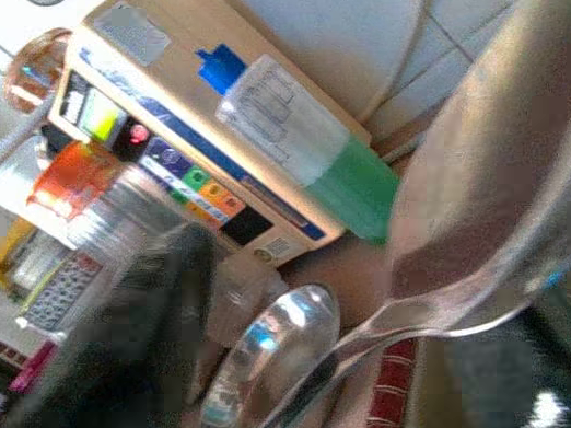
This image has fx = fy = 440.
What depth does the camera see point (254, 90) at? (Unit: metres) 0.306 m
Which lies at a shorter distance from the camera: point (77, 140) or point (98, 305)? point (98, 305)
What's the straight distance from point (263, 146) over to point (77, 140)? (Unit: metres) 0.187 m
